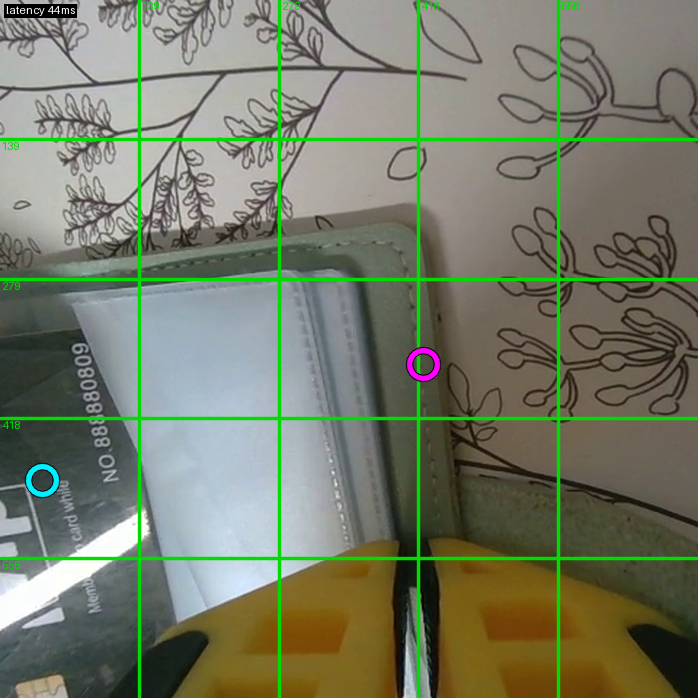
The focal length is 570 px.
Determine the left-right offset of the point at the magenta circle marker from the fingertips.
right by 0.1 cm
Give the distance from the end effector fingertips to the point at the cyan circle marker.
about 7.2 cm
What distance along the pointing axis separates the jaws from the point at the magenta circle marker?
about 0.7 cm
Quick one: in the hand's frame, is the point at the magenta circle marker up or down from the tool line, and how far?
up by 3.3 cm
